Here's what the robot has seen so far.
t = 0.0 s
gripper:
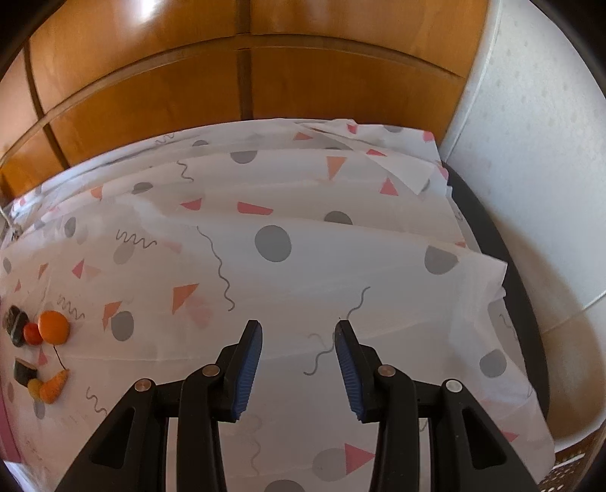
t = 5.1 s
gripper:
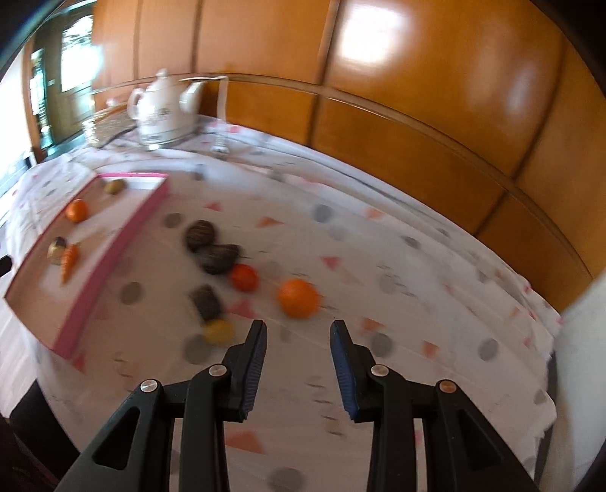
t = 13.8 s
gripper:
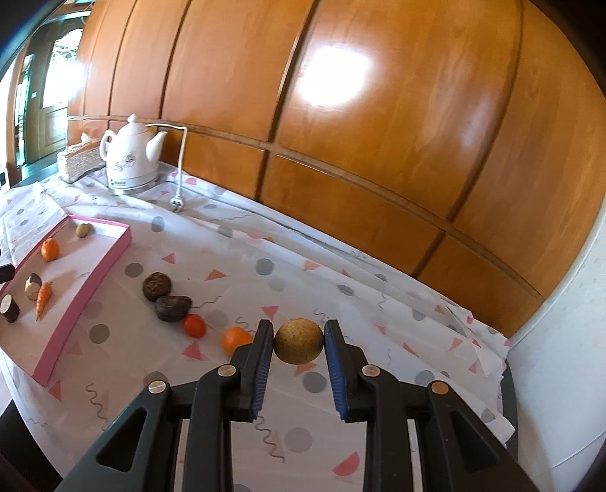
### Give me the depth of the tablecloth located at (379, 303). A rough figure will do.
371 millimeters

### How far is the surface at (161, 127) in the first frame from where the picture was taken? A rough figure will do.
281 millimeters

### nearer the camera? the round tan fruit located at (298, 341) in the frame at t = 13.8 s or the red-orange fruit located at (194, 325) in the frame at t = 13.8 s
The round tan fruit

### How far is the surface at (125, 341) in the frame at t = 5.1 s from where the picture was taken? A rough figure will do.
179 millimeters

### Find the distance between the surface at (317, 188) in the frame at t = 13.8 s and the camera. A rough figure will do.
451 millimeters

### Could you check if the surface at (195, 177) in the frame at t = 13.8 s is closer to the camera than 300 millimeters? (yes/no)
No

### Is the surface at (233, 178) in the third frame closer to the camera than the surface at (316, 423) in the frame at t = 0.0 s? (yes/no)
No

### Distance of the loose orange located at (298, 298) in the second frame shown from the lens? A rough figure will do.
220 millimeters

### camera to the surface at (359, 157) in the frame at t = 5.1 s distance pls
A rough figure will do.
407 millimeters

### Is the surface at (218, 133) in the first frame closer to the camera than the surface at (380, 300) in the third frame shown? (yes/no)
Yes

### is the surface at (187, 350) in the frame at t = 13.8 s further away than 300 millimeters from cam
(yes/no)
No

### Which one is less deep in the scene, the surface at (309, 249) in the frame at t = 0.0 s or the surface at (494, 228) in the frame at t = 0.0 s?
The surface at (309, 249) in the frame at t = 0.0 s

